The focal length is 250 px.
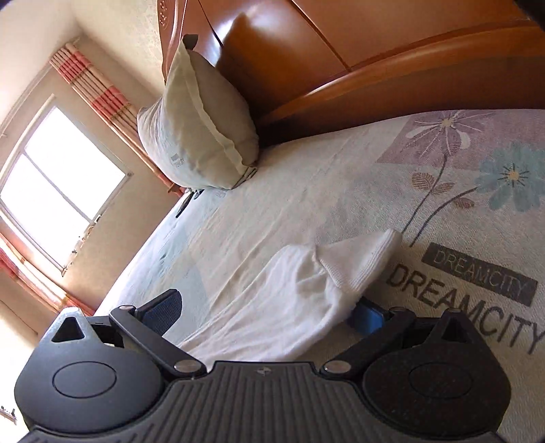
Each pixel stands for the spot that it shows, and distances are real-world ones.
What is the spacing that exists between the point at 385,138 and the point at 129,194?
2401 mm

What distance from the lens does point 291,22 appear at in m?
0.251

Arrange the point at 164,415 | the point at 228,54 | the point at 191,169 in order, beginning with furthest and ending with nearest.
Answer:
the point at 191,169, the point at 228,54, the point at 164,415

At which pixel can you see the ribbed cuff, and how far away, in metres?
(361, 259), 0.118 metres

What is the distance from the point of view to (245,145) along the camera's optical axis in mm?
515

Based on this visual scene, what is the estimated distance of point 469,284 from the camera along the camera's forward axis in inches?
3.55

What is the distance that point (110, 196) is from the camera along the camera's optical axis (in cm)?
211.9

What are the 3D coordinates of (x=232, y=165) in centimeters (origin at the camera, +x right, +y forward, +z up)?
(-6.6, 52.4, 14.5)

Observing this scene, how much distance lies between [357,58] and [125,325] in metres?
0.321

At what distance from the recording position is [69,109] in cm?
172.8

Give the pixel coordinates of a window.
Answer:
(58, 191)

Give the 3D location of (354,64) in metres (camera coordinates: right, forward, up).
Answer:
(0.109, 0.240, 0.203)

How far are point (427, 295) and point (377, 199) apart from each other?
99mm

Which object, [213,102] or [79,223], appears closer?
[213,102]

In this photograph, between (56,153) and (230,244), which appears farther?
(56,153)

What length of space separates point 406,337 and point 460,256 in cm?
6.3

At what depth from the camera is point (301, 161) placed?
0.372 meters

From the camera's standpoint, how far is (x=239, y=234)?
0.353m

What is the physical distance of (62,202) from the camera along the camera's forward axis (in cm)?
197.9
